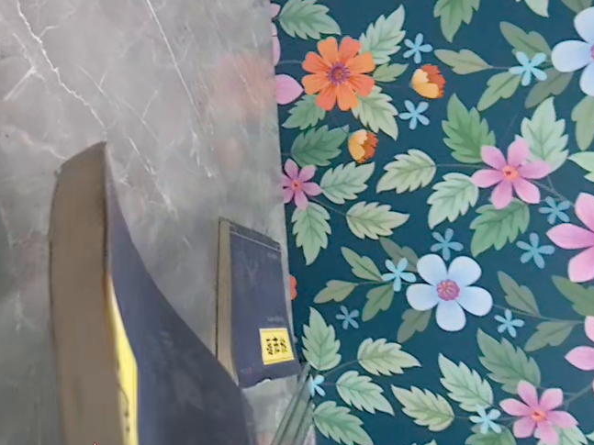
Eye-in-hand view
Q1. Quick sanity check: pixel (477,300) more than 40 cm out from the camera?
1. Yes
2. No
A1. 1

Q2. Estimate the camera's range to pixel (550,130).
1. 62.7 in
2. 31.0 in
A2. 2

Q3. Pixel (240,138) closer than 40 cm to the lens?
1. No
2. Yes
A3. 1

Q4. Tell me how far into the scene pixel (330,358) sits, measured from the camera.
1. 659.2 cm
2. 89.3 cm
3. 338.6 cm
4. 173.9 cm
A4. 2

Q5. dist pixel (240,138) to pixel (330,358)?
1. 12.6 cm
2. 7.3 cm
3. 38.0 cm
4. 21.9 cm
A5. 3

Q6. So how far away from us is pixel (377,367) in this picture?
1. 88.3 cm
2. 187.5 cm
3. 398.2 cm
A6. 1

